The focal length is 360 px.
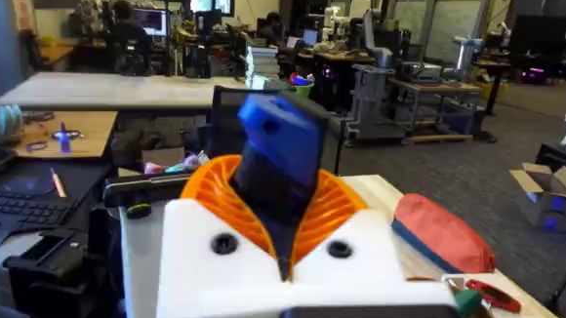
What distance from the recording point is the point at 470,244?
0.673 m

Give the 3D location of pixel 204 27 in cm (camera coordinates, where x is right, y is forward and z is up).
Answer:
(-106.1, 476.5, 177.6)

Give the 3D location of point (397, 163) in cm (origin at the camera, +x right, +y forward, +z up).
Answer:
(121.4, 379.6, -4.5)

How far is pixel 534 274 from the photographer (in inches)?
88.30

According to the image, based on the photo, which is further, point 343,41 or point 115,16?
point 343,41

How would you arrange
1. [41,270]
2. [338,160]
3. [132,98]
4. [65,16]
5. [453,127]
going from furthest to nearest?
[65,16], [453,127], [338,160], [132,98], [41,270]

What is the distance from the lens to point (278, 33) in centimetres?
562.6

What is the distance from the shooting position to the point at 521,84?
642.9 cm

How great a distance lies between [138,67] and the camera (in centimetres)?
288.6

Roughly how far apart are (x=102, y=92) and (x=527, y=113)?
707.0 centimetres

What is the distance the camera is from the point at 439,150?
4275mm

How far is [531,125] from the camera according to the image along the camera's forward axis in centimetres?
573.7

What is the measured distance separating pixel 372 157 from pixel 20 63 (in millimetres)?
3279

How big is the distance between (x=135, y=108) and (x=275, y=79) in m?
1.009

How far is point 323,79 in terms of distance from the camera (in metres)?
4.892

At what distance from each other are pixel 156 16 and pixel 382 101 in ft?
10.153

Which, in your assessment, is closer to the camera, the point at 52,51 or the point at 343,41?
the point at 52,51

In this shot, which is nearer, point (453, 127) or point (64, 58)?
point (64, 58)

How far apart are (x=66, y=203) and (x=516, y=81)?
7.455 metres

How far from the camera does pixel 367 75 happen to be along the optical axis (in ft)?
13.282

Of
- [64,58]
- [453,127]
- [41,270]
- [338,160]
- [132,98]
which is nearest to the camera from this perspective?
[41,270]

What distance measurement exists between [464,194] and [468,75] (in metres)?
2.170

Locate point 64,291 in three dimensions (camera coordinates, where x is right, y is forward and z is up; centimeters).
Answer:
(-20.8, 34.2, -12.6)
